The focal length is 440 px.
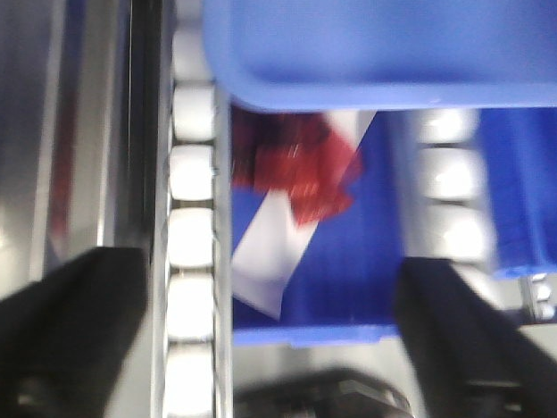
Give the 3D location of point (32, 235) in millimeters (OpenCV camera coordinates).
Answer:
(-129, 14, 231)

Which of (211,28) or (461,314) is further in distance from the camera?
(211,28)

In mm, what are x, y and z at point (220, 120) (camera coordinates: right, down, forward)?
(-33, -51, 253)

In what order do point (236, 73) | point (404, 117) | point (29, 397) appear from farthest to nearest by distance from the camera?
1. point (404, 117)
2. point (236, 73)
3. point (29, 397)

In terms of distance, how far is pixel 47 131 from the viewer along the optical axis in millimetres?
240

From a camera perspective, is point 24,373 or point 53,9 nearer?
point 24,373

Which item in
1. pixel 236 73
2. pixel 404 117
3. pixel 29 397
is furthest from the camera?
pixel 404 117

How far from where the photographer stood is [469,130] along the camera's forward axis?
0.290 meters

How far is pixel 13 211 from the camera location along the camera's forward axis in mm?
231

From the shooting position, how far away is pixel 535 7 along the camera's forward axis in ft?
0.854

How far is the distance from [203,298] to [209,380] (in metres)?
0.041

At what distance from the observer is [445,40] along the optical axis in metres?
0.250

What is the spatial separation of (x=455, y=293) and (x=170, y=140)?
0.621ft

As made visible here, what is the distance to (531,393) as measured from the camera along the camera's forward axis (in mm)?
71

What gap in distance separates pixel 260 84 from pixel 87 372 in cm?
15.7

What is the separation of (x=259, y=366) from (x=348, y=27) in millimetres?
850

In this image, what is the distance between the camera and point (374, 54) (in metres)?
0.244

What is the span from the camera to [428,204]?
269mm

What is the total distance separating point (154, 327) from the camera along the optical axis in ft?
0.795

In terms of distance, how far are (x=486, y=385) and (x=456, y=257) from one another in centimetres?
20.3

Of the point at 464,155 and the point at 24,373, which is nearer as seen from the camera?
the point at 24,373

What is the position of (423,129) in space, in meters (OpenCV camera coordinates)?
(0.089, -0.049, 0.274)

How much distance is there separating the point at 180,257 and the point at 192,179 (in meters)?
0.044
